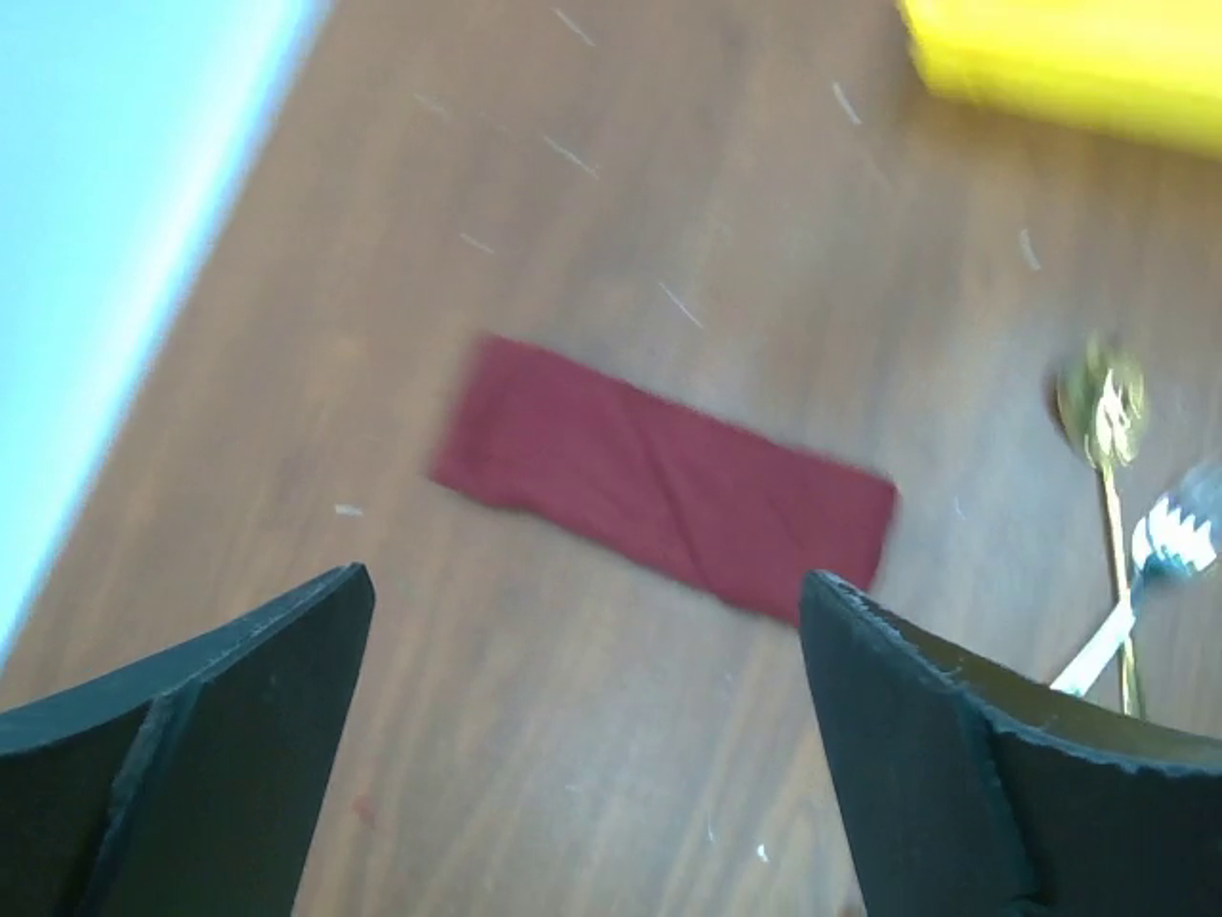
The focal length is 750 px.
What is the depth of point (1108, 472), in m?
0.379
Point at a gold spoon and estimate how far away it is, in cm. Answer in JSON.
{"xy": [1100, 390], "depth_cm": 38.8}
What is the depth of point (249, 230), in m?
0.542
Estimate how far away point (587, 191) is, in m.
0.486
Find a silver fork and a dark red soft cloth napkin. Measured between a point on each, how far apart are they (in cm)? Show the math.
Silver fork: at (1177, 535), depth ≈ 36.6 cm
Dark red soft cloth napkin: at (711, 505), depth ≈ 40.1 cm
Offset in the image plane ≈ 22.9 cm
Depth offset = 40.1 − 36.6 = 3.5 cm
Distance = √(offset in the image plane² + depth offset²) = √(22.9² + 3.5²) = 23.2 cm
